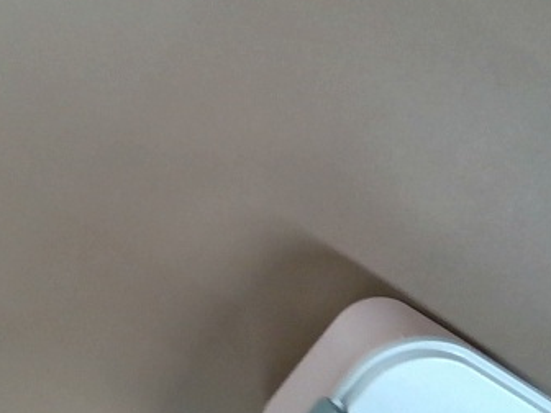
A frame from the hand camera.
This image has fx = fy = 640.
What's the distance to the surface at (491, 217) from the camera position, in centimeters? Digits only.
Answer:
59.4
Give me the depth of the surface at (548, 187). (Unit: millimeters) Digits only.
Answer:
592
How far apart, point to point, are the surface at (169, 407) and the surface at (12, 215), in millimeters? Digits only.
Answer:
240
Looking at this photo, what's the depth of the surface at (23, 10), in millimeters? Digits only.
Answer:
497
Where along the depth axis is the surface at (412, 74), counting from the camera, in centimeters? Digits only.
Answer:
54.9
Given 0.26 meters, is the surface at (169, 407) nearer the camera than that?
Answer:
No.
